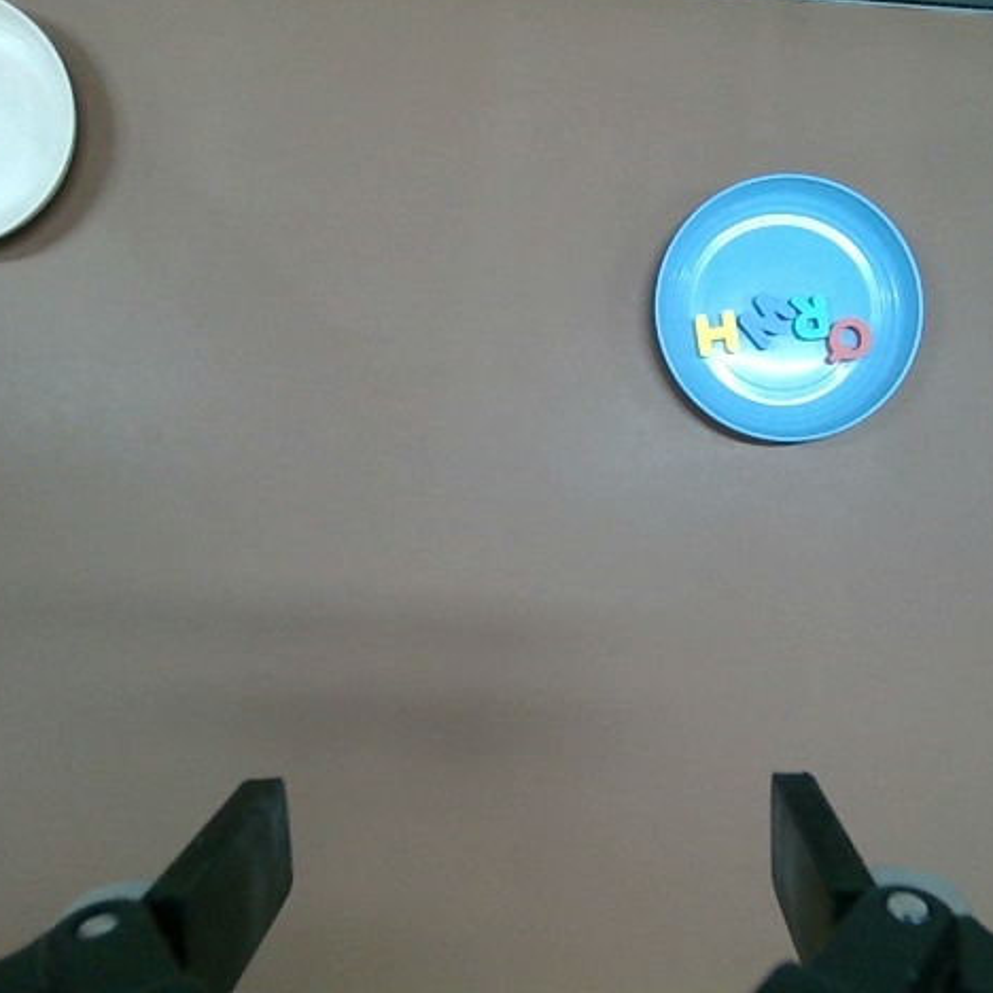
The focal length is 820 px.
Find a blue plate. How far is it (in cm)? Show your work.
Position in the image: (790, 304)
Opposite edges: (656, 307), (921, 307)
Span in the image = 921 - 656 = 265 px
Physical span: about 19.6 cm
Depth = focal length * physical span / span in the image = 820 * 19.6 / 265 = 60.6 cm
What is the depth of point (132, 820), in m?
0.62
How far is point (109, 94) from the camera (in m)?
0.63
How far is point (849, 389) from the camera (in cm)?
61.3
